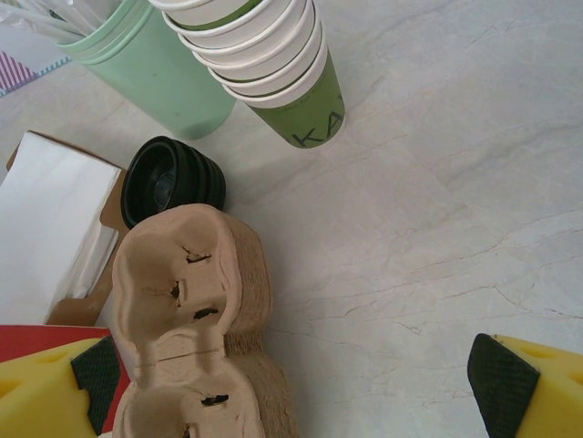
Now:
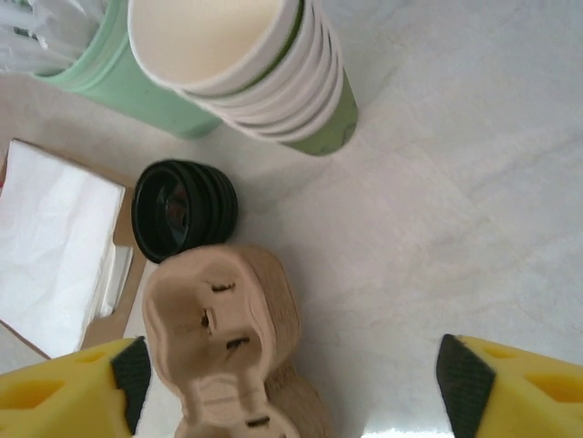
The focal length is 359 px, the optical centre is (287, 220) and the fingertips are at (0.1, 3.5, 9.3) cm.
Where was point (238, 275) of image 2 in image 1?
[213, 231]
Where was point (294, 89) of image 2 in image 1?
[278, 34]
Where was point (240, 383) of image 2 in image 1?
[200, 339]
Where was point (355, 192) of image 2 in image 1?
[339, 184]
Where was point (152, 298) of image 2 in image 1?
[125, 255]
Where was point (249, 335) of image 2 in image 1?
[217, 305]
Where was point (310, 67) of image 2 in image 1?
[294, 12]
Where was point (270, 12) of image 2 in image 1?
out of view
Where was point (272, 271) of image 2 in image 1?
[249, 237]
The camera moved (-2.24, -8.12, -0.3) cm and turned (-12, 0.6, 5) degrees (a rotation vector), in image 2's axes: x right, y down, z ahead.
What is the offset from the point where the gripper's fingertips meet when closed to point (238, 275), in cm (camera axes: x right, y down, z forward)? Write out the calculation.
Same point in image 1: (213, 231)
Lens distortion: small
Without the rotation = (213, 231) rotated by (12, -0.6, -5) degrees = (206, 162)
Parallax in y = 162 − 275 = -113 px
Pixels from centre = 162 − 220 = -58 px
Depth = (focal length × move down − pixels from centre × move ahead) / parallax = (359 × (-8.12) − (-58) × (-0.3)) / (-113) = (-2915.08 − 17.4) / (-113) = -2932.48 / (-113) = 26.0 cm
Right of the camera = (x − centre x) × depth / focal length = (238 − 287) × 26.0 / 359 = -3.5 cm
Down from the camera = (y − centre y) × depth / focal length = (275 − 220) × 26.0 / 359 = 4.0 cm
Offset = (right, down, depth) − fingertips = (-3.5, 4.0, 26.0) − (0.1, 3.5, 9.3) = (-3.6, 0.5, 16.7) cm
Between the fingers? no
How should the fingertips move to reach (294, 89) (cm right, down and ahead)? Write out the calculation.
Same point in image 1: (278, 34)
Lens distortion: small
Without the rotation = (278, 34) rotated by (12, -0.6, -5) degrees = (250, -73)
Parallax in y = -73 − 89 = -162 px
Pixels from centre = -73 − 220 = -293 px
Depth = (focal length × move down − pixels from centre × move ahead) / parallax = (359 × (-8.12) − (-293) × (-0.3)) / (-162) = (-2915.08 − 87.9) / (-162) = -3002.98 / (-162) = 18.5 cm
Right of the camera = (x − centre x) × depth / focal length = (294 − 287) × 18.5 / 359 = 0.4 cm
Down from the camera = (y − centre y) × depth / focal length = (89 − 220) × 18.5 / 359 = -6.8 cm
Offset = (right, down, depth) − fingertips = (0.4, -6.8, 18.5) − (0.1, 3.5, 9.3) = (0.3, -10.3, 9.2) cm
Between the fingers? no
